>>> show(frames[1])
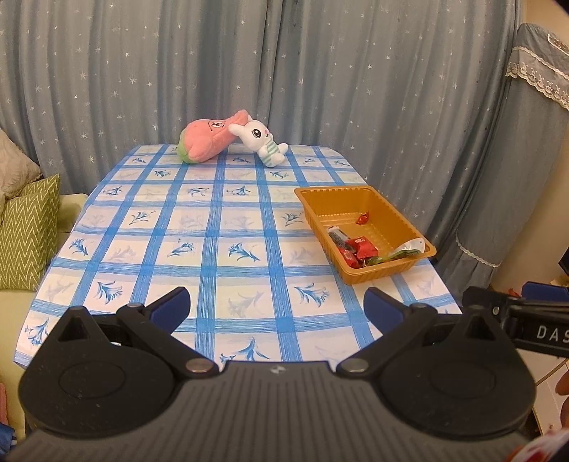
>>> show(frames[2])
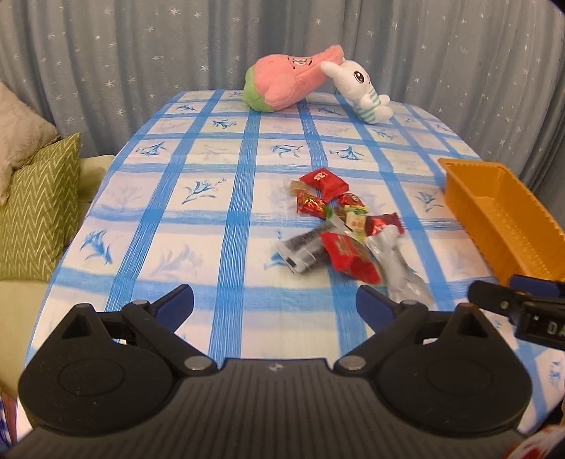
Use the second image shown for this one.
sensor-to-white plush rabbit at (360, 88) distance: 18.8 inches.
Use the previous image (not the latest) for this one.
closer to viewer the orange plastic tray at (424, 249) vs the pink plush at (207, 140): The orange plastic tray.
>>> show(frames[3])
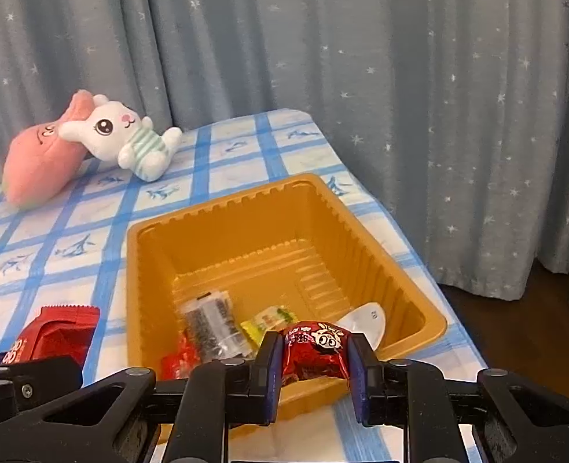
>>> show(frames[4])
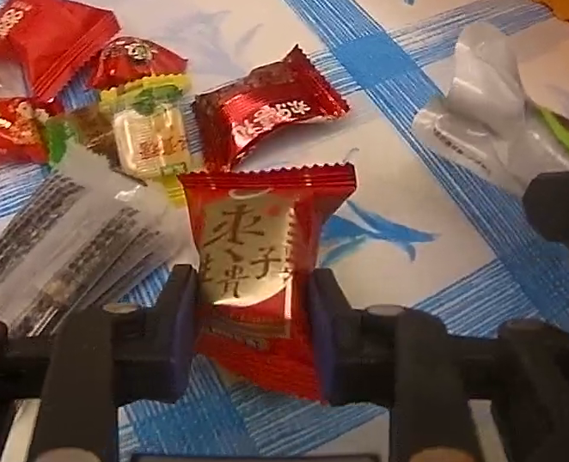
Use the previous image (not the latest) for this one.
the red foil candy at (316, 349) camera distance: 5.2 inches.
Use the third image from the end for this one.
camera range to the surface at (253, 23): 23.7 inches.
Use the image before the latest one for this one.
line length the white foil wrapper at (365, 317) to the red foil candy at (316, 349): 5.3 inches.
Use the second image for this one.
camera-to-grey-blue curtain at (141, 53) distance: 24.1 inches.
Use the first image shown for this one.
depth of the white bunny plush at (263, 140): 29.4 inches.
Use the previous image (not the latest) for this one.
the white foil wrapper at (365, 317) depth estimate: 10.2 inches.
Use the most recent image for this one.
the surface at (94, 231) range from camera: 6.9 inches.
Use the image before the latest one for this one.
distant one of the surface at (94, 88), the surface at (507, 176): The surface at (507, 176).
